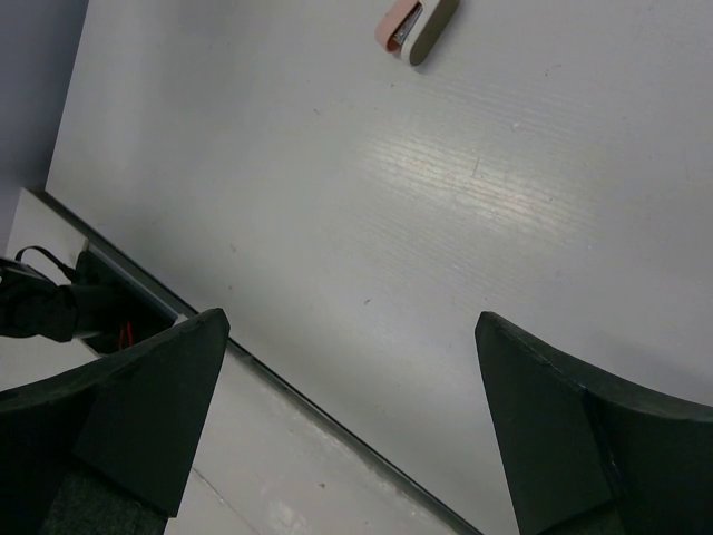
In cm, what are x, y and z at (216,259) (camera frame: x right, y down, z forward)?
(-15.7, -0.6, 45.8)

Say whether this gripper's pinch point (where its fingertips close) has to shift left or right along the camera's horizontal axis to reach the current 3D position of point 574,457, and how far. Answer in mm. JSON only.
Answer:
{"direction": "right", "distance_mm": 44}

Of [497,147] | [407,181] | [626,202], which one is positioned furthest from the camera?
[407,181]

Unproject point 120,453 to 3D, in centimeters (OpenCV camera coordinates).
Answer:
(-5.0, 3.8, 8.8)

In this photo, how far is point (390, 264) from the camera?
357 mm

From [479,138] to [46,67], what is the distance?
2.077 ft

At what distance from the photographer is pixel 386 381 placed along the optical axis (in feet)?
1.179

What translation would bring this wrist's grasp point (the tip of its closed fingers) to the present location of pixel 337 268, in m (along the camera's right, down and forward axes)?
(-0.020, -0.016, 0.234)

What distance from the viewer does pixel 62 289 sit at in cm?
46.8

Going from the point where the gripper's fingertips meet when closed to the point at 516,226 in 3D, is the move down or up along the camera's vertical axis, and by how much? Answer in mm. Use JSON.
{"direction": "up", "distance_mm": 46}

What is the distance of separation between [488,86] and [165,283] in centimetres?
39.8

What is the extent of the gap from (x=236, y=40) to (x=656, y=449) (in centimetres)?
49.3

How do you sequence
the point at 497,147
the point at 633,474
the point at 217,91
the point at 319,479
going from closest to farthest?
1. the point at 633,474
2. the point at 497,147
3. the point at 319,479
4. the point at 217,91

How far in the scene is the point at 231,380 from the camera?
439 mm

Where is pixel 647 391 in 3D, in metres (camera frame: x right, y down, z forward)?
(0.052, 0.024, 0.080)

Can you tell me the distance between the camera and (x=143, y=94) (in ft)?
1.708

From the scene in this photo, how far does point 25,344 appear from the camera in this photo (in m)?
0.658

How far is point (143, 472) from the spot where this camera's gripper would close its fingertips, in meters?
0.074

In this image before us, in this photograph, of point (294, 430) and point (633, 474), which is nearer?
point (633, 474)

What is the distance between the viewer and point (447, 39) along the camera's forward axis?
33.4 cm

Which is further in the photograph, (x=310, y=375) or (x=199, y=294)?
(x=199, y=294)

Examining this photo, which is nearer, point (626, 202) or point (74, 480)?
point (74, 480)

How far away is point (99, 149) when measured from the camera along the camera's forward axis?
1.855ft

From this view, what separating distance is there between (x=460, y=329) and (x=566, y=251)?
0.093 m

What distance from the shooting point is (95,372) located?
9.0 centimetres

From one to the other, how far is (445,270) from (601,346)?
0.383 feet

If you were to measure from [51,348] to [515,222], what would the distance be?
65.3 centimetres
